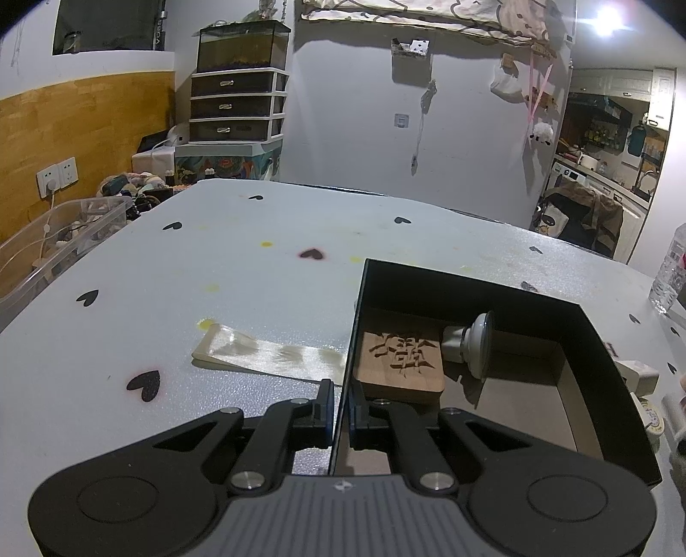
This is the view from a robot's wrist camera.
### what depth is point (121, 432) at
(Unit: centimeters)
Its depth is about 16.7 cm.

### Which has the lower depth value, point (309, 107) or point (297, 200)?
I'd say point (297, 200).

### Give the depth of point (248, 362) relative to the camera. (Unit: centimeters)
I'd say 23.4 cm.

### How far back from the lens is point (445, 215) (centimeters)?
I'd estimate 56.7 cm.

### Of the two, point (133, 395) and point (412, 59), which is closest to the camera?
I'd say point (133, 395).

